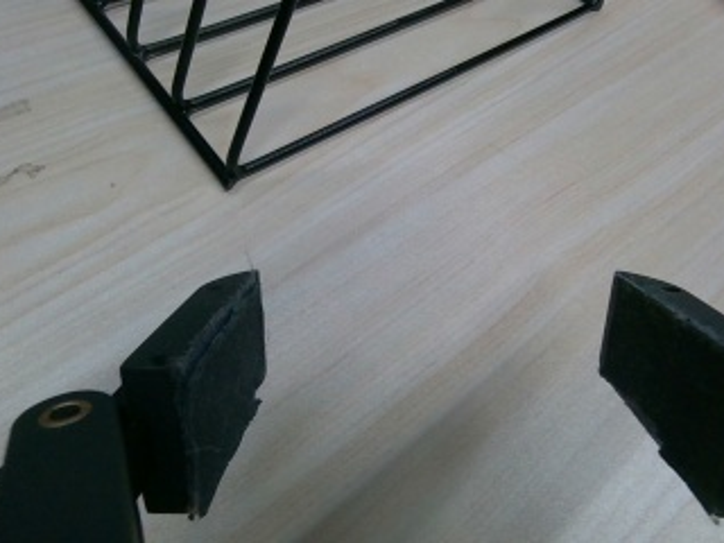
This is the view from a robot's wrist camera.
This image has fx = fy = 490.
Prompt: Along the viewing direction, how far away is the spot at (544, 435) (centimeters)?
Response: 12.7 centimetres.

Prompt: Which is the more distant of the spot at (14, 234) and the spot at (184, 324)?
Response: The spot at (14, 234) is farther.

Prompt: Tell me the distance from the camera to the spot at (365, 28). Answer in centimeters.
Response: Estimated at 19.9 centimetres.

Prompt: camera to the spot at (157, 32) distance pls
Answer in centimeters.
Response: Roughly 18.7 centimetres.

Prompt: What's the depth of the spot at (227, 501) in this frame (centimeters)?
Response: I'd say 11.5 centimetres.

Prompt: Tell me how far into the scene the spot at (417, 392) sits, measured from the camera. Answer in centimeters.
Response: That's 13.0 centimetres.

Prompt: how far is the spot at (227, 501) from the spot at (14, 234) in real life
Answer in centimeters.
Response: About 9.5 centimetres apart.

